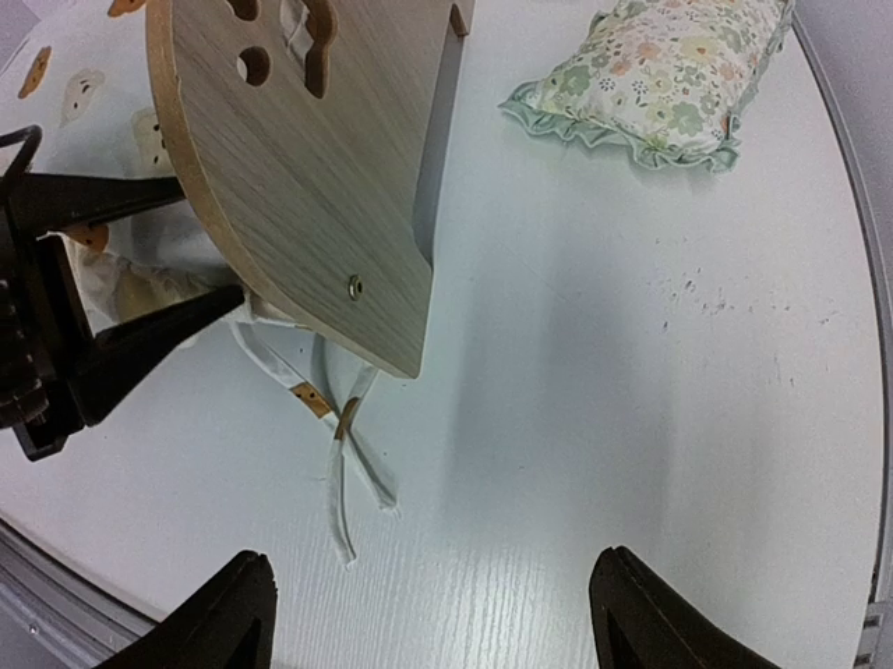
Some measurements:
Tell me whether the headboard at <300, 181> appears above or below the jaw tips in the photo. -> In the photo, the headboard at <300, 181> is above the jaw tips.
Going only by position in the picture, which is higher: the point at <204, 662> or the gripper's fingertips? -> The gripper's fingertips are higher in the picture.
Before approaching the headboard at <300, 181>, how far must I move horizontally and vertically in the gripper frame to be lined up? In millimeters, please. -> It's 50 mm left and 64 mm up in the gripper's frame.
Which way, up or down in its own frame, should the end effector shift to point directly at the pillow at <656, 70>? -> In the gripper's frame, the vertical direction toward the pillow at <656, 70> is up.
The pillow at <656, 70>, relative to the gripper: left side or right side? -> It's right for the pillow at <656, 70>.
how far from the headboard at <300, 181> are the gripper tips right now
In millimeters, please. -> 146 mm, roughly.
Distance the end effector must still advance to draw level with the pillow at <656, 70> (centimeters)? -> That'd be 24.2 cm.
